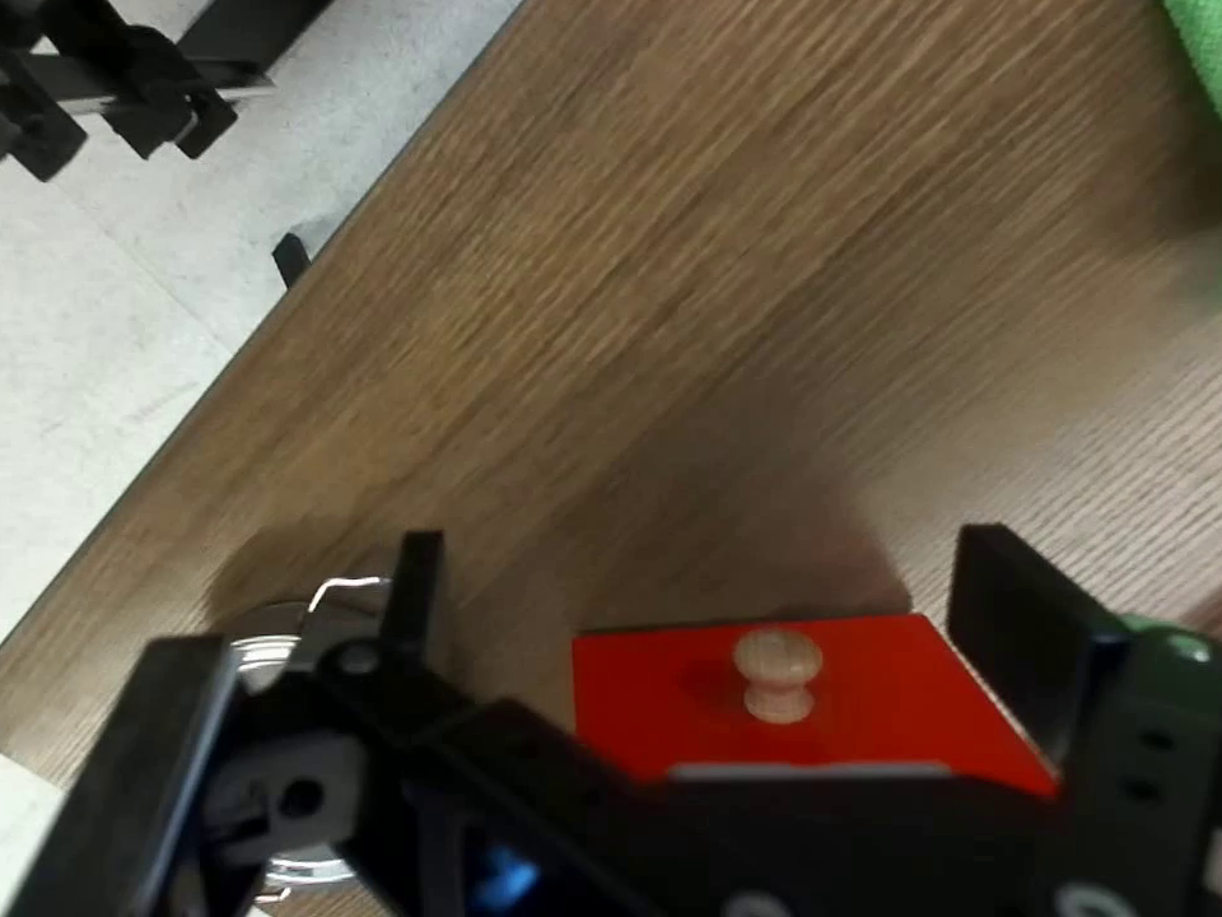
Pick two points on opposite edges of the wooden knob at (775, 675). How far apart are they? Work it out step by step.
True size: about 2.2 cm
Opposite edges: (735, 667), (808, 682)
Size in the image = sqrt((808 - 735)^2 + (682 - 667)^2) = 75 px
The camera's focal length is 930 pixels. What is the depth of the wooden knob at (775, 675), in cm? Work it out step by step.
Depth = focal length * true size / size in the image = 930 * 2.2 / 75 = 27.3 cm
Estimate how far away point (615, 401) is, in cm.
28.6
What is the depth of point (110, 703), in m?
0.336
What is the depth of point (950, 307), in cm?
27.2
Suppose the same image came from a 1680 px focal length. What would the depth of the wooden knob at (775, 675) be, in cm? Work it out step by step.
Depth = focal length * true size / size in the image = 1680 * 2.2 / 75 = 49.3 cm
